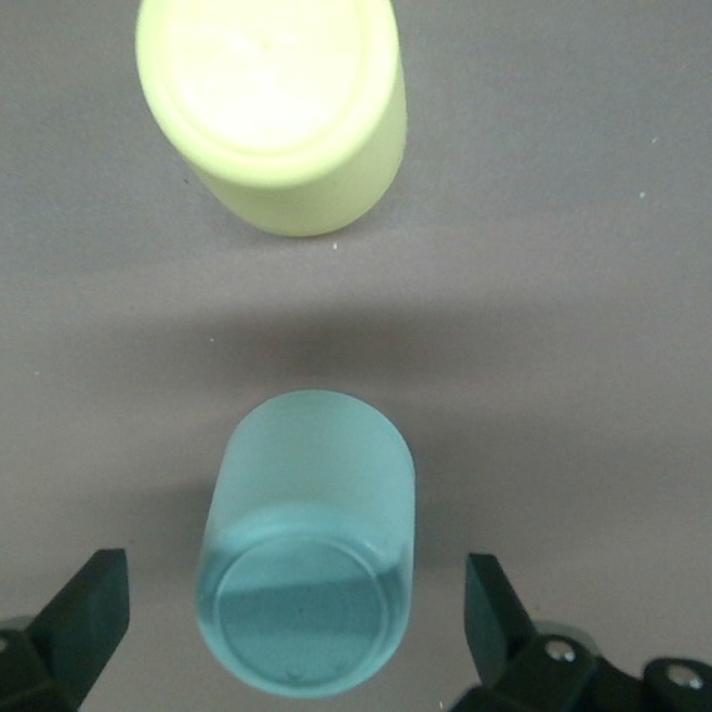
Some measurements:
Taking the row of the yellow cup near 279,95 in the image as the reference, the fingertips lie below it.
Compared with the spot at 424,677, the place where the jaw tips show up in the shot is higher.
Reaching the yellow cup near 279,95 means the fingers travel 2 mm left, 119 mm up and 29 mm back.
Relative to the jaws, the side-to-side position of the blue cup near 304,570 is 2 mm right.
